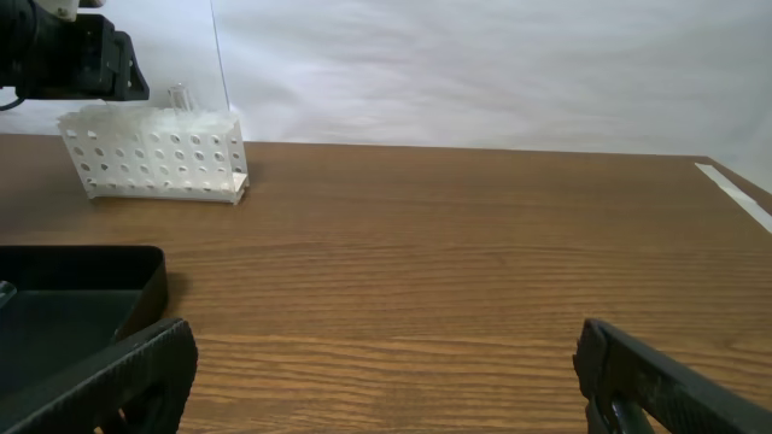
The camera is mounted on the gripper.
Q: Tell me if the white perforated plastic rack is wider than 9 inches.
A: No.
